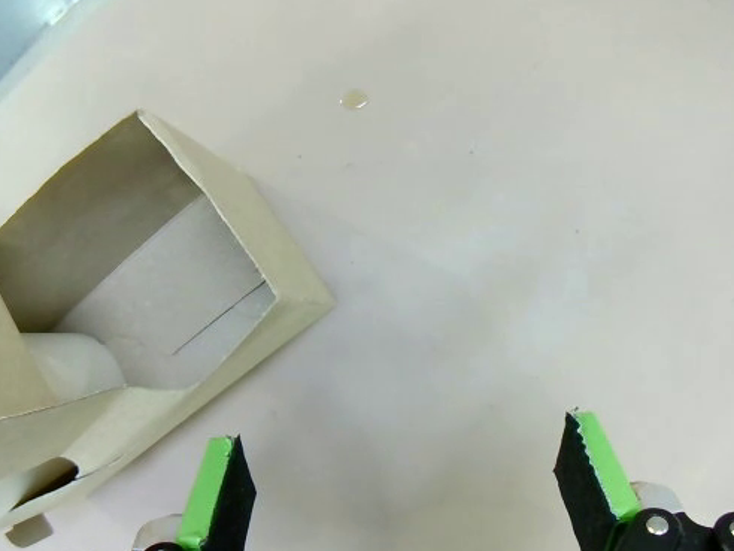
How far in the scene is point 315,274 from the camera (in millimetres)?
247

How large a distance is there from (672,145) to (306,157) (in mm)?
179

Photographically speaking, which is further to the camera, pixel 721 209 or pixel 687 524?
pixel 721 209

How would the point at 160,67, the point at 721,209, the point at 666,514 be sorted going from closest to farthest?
the point at 666,514 < the point at 721,209 < the point at 160,67

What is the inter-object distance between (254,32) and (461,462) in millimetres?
242

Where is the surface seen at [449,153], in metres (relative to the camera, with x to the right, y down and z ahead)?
(0.038, -0.057, 0.246)

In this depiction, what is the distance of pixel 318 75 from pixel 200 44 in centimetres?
7.5

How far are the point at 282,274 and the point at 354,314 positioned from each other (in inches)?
2.63

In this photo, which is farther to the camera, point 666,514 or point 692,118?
point 692,118

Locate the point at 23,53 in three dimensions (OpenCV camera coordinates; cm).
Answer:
(-111.0, -73.5, 140.4)

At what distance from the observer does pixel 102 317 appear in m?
0.27

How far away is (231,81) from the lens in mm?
268

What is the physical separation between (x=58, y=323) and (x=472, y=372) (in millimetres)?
221

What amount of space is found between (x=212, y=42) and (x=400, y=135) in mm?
121

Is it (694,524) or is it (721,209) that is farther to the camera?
(721,209)

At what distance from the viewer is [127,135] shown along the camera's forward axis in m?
0.18

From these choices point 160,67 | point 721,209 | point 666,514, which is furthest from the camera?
point 160,67

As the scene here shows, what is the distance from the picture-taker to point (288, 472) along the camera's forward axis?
0.24 m

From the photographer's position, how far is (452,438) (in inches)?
9.14

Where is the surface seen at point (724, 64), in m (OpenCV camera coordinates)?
(0.188, -0.114, 0.228)

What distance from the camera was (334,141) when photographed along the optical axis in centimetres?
25.6

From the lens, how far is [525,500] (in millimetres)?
223

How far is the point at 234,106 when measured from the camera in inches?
10.48
